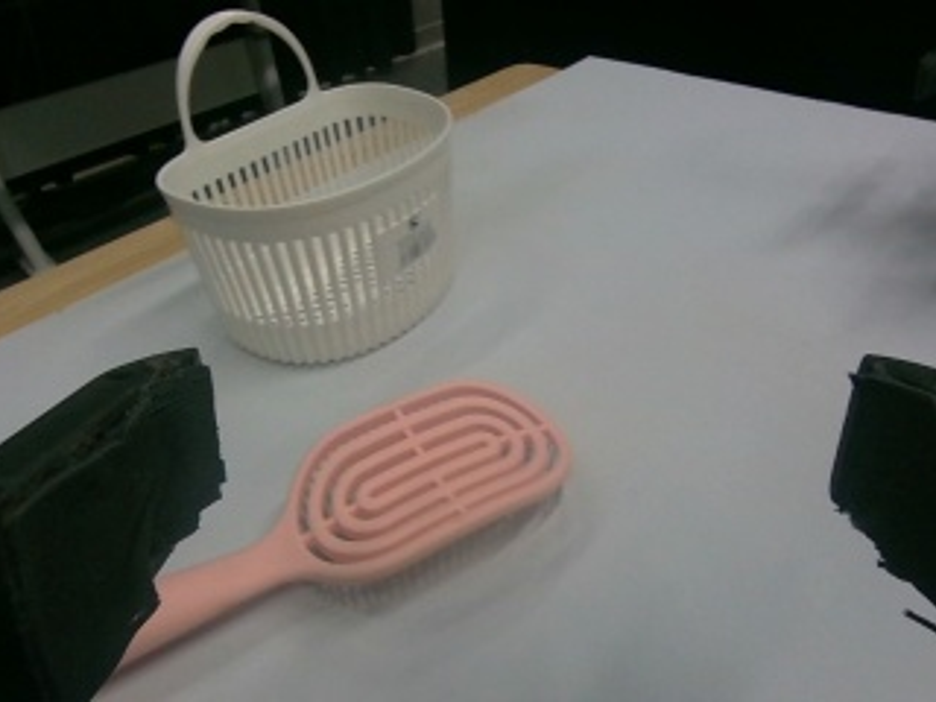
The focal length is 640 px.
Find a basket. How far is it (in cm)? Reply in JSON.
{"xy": [291, 270], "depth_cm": 30.1}
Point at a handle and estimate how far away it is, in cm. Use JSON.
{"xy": [197, 39], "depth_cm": 31.1}
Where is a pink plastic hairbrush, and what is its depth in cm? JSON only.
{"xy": [446, 460], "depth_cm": 25.3}
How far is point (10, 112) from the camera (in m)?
1.472
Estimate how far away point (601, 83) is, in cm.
64.9
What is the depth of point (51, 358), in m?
0.366
